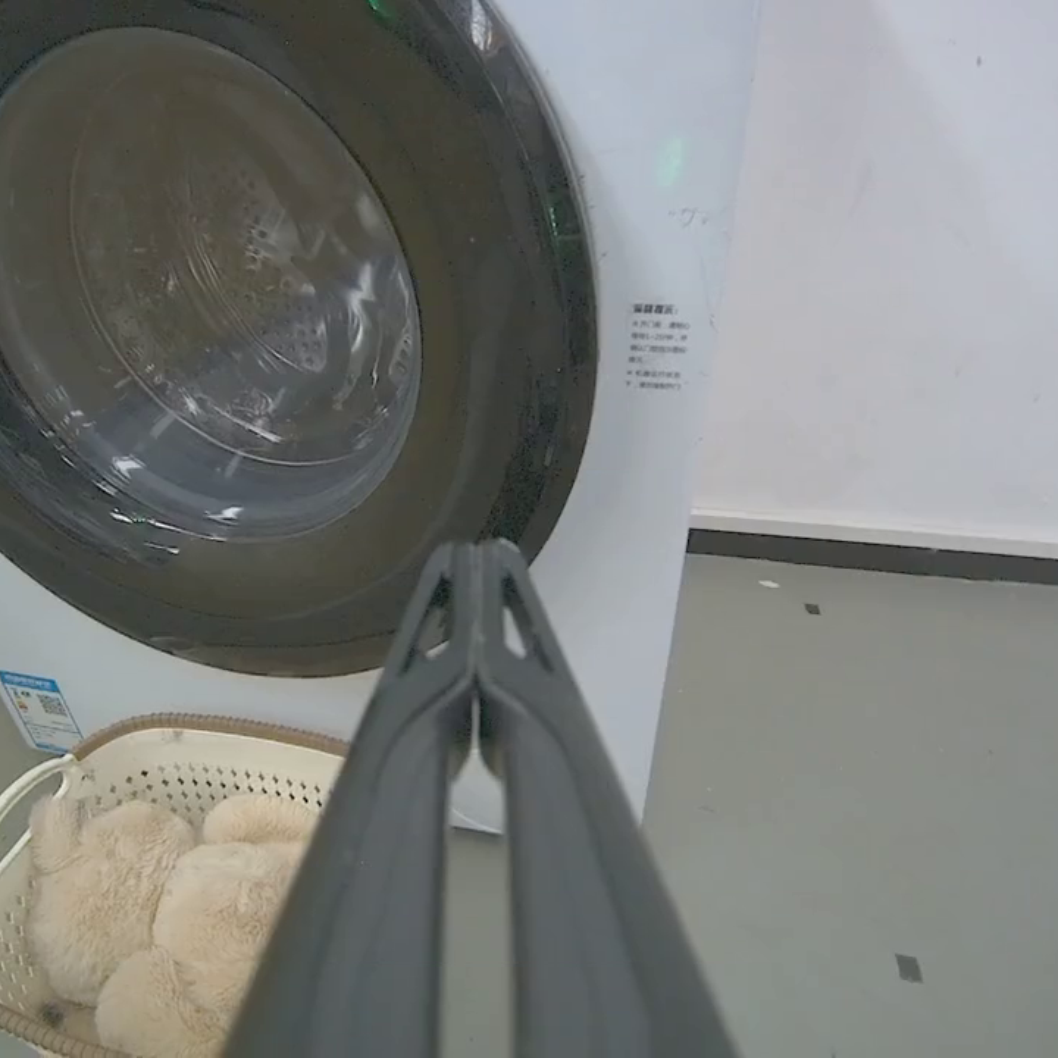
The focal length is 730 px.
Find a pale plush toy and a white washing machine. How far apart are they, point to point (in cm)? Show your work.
Pale plush toy: pixel (109, 854), depth: about 52.0 cm
White washing machine: pixel (260, 259), depth: about 45.1 cm
Gap in the image plane: about 42.6 cm
Depth gap = 52.0 - 45.1 = 6.9 cm
Straight-line distance = sqrt(gap in the image plane^2 + depth gap^2) = sqrt(42.6^2 + 6.9^2) = 43.2 cm
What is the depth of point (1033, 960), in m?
0.548
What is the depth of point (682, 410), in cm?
39.3
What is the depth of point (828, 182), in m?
0.754
